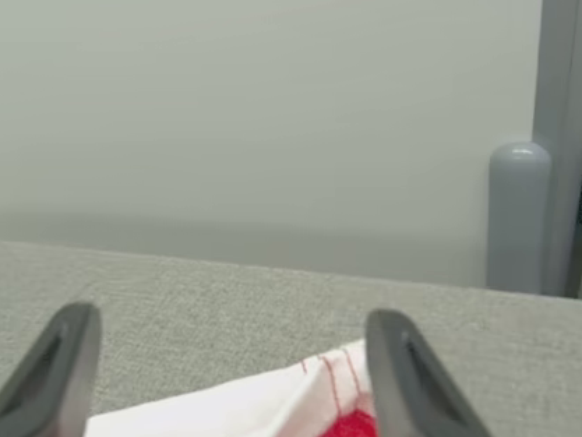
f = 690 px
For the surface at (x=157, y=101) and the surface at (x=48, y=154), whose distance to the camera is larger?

The surface at (x=48, y=154)

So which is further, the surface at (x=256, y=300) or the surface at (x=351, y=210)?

The surface at (x=351, y=210)

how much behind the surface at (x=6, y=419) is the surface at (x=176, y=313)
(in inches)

About 6.7 inches

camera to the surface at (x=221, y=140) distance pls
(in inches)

About 21.8 inches

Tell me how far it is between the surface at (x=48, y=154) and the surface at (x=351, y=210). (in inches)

About 11.4 inches

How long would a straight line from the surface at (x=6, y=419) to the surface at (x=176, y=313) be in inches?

About 6.7 inches

